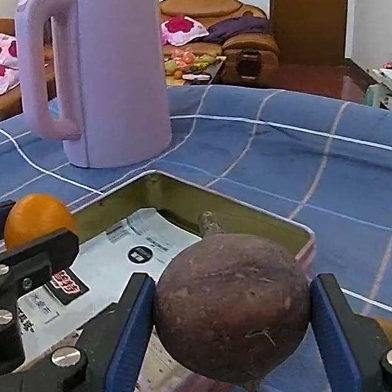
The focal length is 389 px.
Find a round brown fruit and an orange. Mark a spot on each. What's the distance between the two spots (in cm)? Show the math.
Round brown fruit: at (233, 306), depth ≈ 9.7 cm
Orange: at (36, 219), depth ≈ 16.1 cm
Difference in the image plane ≈ 9.0 cm
Depth difference = 16.1 − 9.7 = 6.4 cm
Total distance = √(difference in the image plane² + depth difference²) = √(9.0² + 6.4²) = 11.0 cm
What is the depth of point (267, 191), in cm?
36.9
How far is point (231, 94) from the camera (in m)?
0.471
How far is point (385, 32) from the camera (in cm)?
302.1
